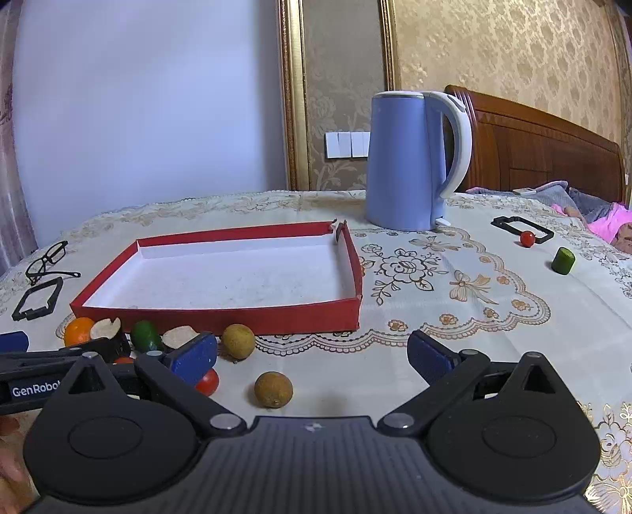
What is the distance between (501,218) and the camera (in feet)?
1.637

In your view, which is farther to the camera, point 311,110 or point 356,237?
point 311,110

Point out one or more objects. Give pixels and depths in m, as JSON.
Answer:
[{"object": "tablecloth", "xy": [454, 316], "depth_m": 0.260}, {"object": "brown round fruit", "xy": [273, 388], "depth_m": 0.180}]

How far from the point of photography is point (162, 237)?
0.402 m

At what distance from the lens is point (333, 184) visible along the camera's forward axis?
98.2 cm

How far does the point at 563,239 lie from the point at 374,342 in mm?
471

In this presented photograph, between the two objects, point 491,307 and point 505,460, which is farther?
point 491,307

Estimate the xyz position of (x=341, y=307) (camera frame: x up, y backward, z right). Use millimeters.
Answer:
(-35, -242, 23)

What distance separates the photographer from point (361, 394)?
0.632ft

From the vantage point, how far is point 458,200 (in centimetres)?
62.2

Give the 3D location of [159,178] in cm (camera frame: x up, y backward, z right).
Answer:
(31.1, -94.4, -56.2)

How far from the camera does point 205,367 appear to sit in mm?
112

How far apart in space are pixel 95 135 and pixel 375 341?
1.186m

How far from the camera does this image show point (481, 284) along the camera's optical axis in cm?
30.7

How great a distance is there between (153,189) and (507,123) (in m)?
1.438

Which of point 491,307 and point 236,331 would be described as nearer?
point 236,331

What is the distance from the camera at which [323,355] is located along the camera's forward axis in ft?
0.766

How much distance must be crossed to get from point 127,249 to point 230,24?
2.963 ft
